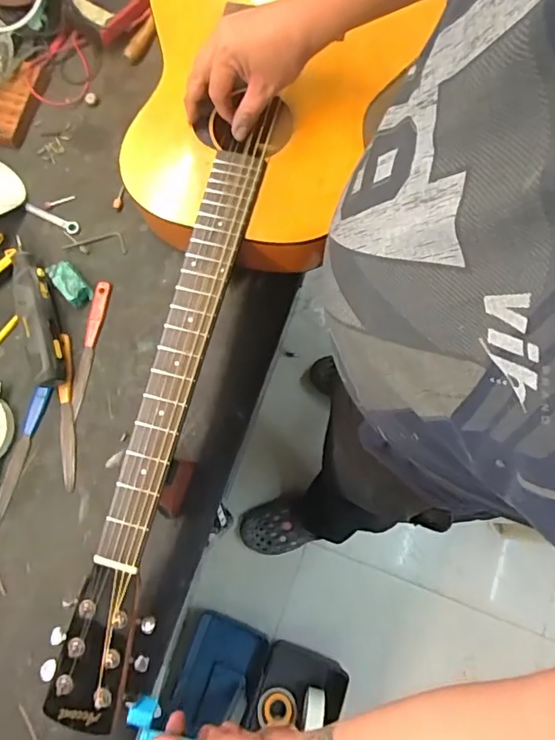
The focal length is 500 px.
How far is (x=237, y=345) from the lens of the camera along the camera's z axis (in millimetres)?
662

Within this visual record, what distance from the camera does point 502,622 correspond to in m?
1.238

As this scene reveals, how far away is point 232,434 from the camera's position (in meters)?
0.665

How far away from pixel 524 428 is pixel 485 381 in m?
0.041

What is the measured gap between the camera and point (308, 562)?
135.7cm

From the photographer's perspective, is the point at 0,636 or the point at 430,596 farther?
the point at 430,596

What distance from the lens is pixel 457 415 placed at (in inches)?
10.78

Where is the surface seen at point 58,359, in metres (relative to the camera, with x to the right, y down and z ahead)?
(-0.263, -0.014, 0.595)

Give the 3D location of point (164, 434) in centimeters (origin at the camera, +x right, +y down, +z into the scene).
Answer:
(-11.4, 6.3, 50.3)

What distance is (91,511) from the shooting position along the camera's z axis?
59.2cm

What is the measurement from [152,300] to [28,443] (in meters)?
0.229

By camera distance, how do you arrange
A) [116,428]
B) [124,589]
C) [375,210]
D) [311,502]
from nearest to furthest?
[375,210] → [124,589] → [116,428] → [311,502]

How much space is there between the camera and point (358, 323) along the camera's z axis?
13.30 inches

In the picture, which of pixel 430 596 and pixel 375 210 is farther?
pixel 430 596

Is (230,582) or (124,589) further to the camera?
(230,582)

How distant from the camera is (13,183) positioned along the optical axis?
654 mm

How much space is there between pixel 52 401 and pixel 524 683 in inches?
21.32

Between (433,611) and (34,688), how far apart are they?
99.9 cm

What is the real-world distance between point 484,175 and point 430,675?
1.273 m

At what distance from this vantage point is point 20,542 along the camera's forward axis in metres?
0.588

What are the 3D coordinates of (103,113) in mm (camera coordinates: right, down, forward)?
(-250, -366, 688)

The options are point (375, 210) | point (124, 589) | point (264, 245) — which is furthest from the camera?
point (264, 245)

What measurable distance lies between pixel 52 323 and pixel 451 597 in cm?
114.7
